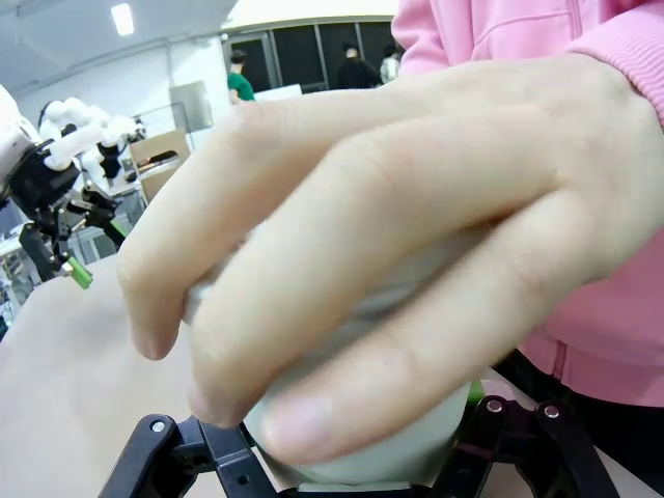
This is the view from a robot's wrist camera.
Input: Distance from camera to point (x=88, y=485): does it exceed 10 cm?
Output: Yes
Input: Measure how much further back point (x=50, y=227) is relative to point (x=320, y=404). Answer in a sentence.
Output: In this image, point (x=50, y=227) is behind point (x=320, y=404) by roughly 29 cm.
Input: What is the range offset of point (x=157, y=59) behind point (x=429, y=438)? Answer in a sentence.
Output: The depth of point (x=157, y=59) exceeds that of point (x=429, y=438) by 488 cm.
